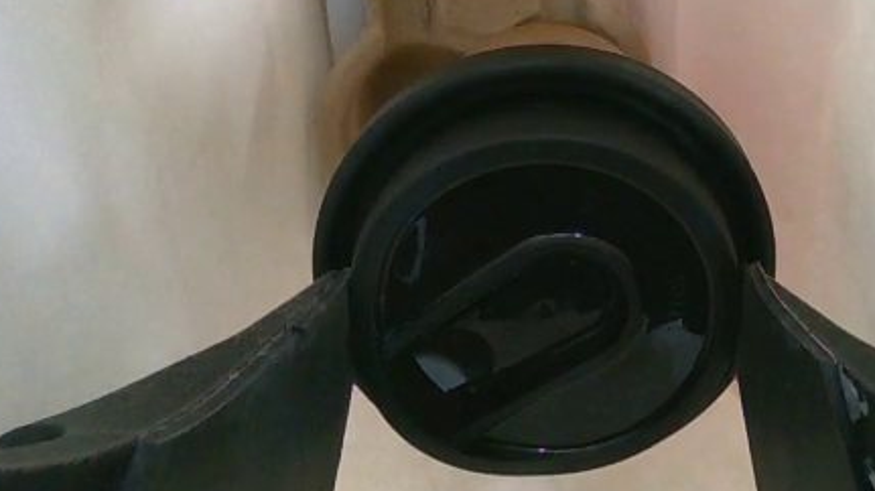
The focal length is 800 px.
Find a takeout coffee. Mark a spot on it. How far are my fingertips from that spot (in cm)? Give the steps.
Where the fingertips would meet: pixel (547, 284), depth ~ 14.9 cm
Takeout coffee: pixel (543, 226), depth ~ 14.0 cm
Forward = object depth - fingertip depth = 14.0 - 14.9 = -0.9 cm
Right of the fingertips ~ -0.1 cm
Down from the fingertips ~ -1.1 cm
Total distance = sqrt(forward**2 + right**2 + down**2) = sqrt((-0.9)**2 + (-0.1)**2 + (-1.1)**2) = 1.4 cm
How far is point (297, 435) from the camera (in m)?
0.105
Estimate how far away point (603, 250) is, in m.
0.139
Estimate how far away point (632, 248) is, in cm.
14.2
